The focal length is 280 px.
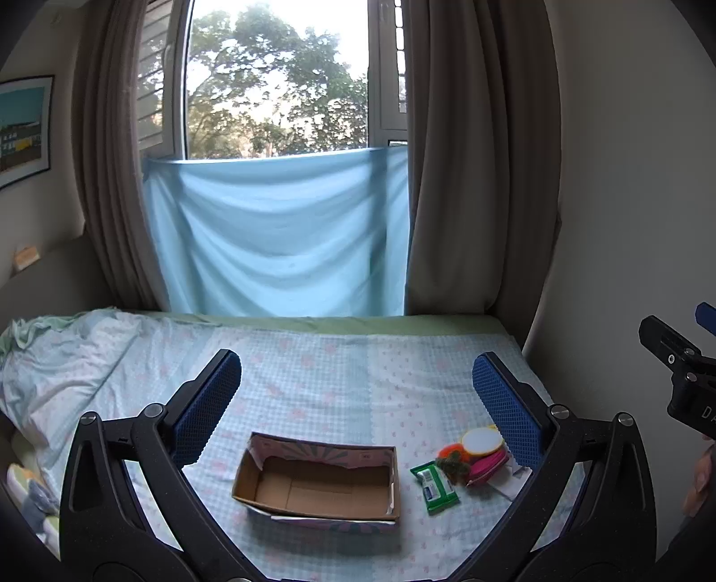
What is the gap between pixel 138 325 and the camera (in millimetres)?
905

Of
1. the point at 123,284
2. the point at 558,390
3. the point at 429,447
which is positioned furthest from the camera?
the point at 123,284

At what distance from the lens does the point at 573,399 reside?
64.7cm

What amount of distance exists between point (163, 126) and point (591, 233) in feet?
6.103

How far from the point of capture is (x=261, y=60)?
0.907m

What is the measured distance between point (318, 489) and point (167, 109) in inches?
64.72

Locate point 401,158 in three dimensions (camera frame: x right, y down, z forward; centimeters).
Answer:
(17.4, -47.7, 103.2)

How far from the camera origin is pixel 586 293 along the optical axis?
663 mm

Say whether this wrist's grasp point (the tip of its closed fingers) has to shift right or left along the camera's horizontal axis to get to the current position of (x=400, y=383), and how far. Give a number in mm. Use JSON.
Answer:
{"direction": "right", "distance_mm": 124}

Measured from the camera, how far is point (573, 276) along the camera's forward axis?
741mm

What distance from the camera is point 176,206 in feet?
3.568

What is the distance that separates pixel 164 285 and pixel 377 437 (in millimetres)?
1184

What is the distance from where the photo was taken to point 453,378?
76.1 cm

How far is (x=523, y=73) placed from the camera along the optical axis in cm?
65.5

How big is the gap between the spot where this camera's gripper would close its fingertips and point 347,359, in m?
0.764

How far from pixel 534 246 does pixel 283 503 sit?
1113 mm

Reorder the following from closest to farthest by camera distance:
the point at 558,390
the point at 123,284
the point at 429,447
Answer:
the point at 429,447 → the point at 558,390 → the point at 123,284

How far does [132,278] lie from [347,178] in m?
1.137

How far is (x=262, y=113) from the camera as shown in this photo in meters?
1.007

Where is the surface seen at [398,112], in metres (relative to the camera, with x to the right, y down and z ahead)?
(0.163, -0.667, 0.973)

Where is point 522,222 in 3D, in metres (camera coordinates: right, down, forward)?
(0.601, -0.197, 0.867)

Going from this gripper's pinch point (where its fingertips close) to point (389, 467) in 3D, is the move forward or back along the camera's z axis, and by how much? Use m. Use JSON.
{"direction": "forward", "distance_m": 0.380}

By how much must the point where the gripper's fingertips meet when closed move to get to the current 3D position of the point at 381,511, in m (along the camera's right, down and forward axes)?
(0.048, 0.453, 0.285)

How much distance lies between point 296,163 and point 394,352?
0.811 metres

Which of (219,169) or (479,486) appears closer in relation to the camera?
(479,486)

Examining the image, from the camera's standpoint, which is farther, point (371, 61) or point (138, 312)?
point (138, 312)

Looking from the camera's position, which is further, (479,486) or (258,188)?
(258,188)
